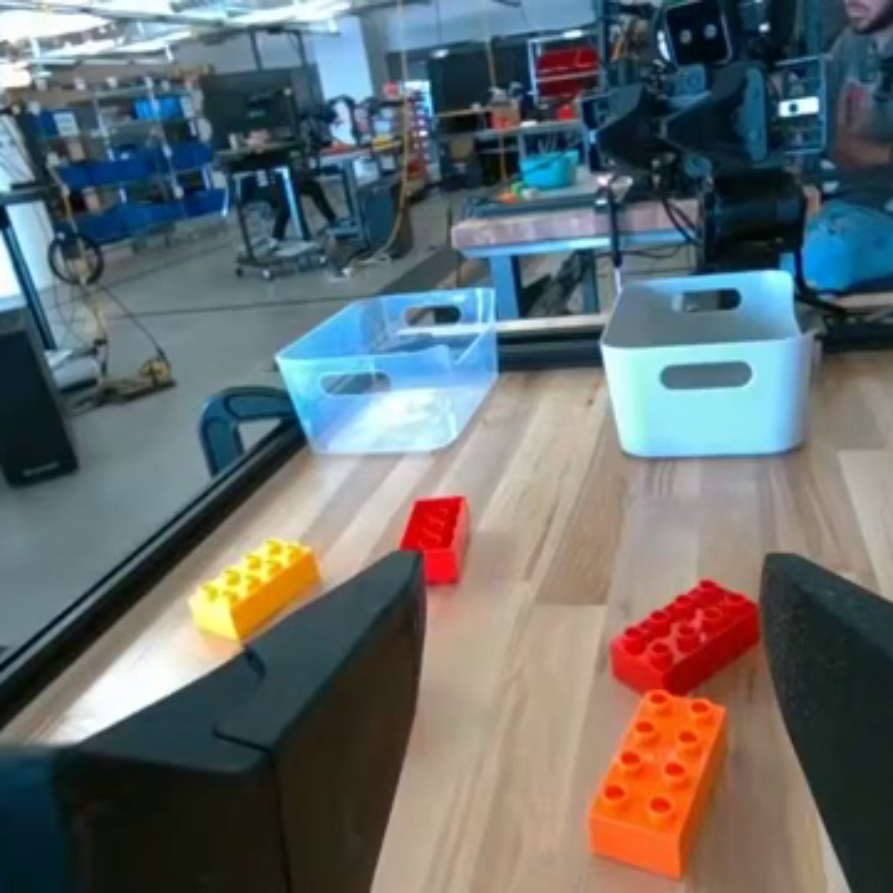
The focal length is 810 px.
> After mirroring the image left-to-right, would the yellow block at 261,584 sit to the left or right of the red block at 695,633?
right
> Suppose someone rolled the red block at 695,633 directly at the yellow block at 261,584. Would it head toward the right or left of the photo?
left
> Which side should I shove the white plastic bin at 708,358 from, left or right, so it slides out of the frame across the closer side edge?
left
